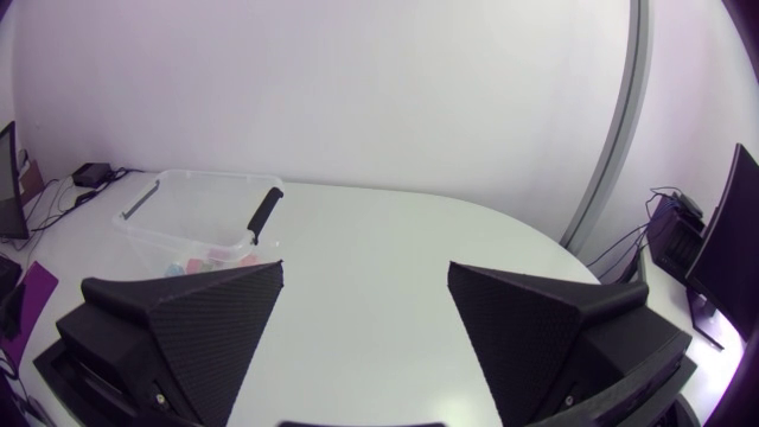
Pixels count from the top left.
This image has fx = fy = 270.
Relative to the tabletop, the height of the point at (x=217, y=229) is 0.050m.
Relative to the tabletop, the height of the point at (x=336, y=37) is 0.415m.
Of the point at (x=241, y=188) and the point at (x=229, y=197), the point at (x=241, y=188) is higher.
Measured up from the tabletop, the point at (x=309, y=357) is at 0.000m.
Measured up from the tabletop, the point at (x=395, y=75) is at 0.326m.
